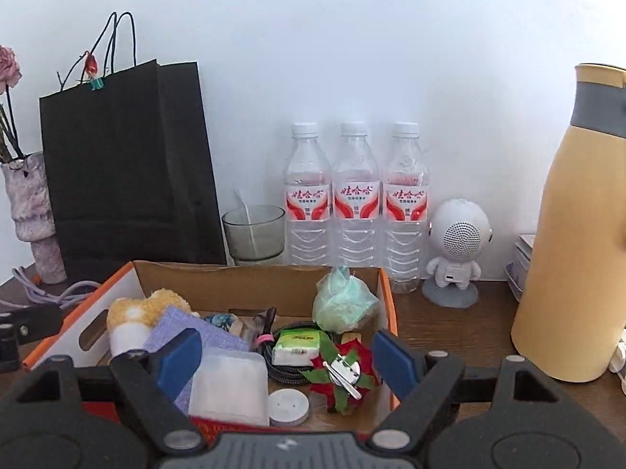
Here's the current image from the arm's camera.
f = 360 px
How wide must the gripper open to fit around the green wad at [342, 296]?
65 mm

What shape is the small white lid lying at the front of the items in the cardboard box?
It is round, like a flat disc.

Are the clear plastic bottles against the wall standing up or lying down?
Standing upright

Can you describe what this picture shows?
A robot gripper faces an open cardboard box of assorted small items on a dark wooden surface, with a black paper bag, a glass, three plastic bottles, a small white robot-like figure and a tan bottle-shaped container around it.

